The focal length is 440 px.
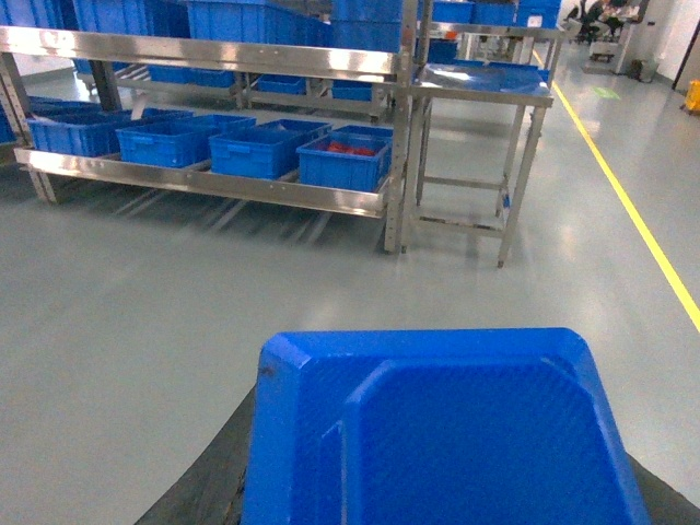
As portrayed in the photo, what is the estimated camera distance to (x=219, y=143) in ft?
6.440

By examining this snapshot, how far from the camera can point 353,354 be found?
0.222ft

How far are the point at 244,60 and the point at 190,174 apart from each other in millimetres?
591

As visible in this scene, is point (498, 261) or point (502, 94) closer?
point (502, 94)

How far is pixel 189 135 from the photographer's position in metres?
2.069

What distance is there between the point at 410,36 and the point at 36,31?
1.515 m

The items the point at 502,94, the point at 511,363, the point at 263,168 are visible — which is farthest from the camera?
the point at 263,168

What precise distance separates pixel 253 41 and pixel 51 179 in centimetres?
150.5

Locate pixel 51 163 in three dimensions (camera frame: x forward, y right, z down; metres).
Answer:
(2.148, -1.513, -0.542)

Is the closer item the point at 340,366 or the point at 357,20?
the point at 340,366

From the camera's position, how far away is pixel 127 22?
1717 mm

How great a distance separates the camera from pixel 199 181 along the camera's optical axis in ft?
6.570

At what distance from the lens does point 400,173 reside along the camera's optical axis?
192.1 centimetres

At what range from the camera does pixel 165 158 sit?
2.009m

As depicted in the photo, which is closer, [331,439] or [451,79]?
[331,439]

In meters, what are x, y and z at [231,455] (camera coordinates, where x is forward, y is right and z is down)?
(0.074, -0.022, 0.031)

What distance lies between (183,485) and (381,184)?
2.005 meters

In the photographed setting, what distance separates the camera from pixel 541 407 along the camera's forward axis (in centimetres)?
6.1

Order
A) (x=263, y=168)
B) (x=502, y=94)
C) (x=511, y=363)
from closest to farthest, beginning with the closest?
(x=511, y=363)
(x=502, y=94)
(x=263, y=168)

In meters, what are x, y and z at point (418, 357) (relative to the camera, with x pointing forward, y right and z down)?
(0.062, 0.008, 0.012)

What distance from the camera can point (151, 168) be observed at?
2.028 meters

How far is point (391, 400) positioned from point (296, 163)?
2266 mm

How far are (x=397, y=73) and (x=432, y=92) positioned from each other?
15.8 cm
